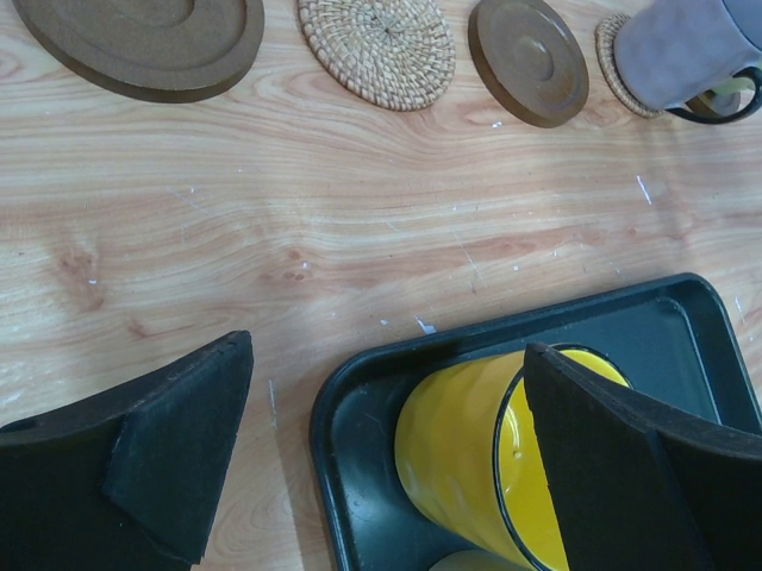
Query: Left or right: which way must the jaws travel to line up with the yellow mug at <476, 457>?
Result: right
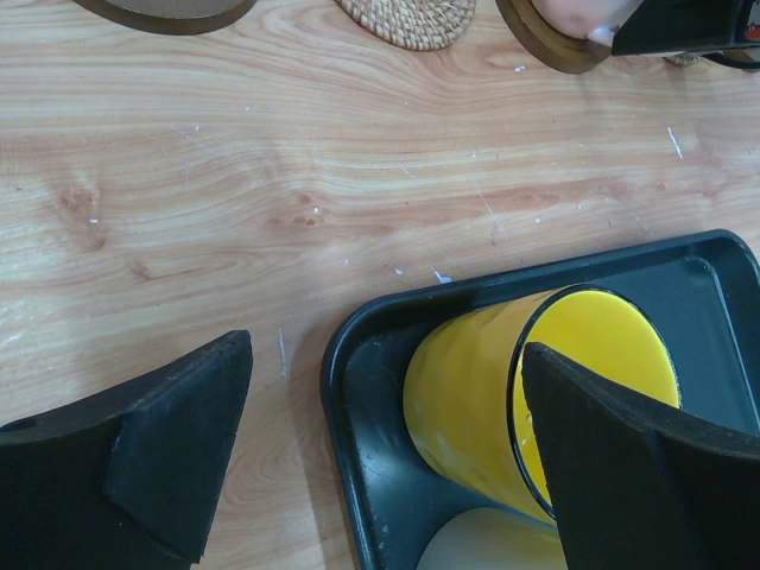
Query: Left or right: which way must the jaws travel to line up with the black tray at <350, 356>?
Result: left
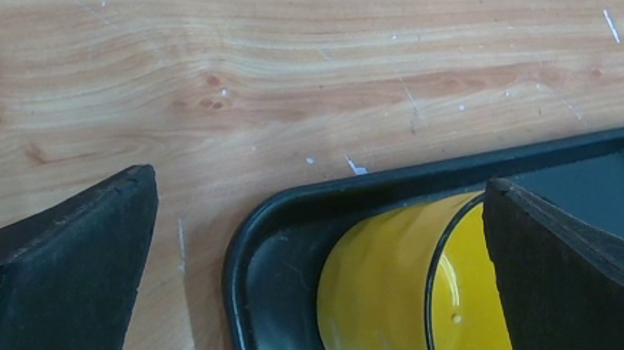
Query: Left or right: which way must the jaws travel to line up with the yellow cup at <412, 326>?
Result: right
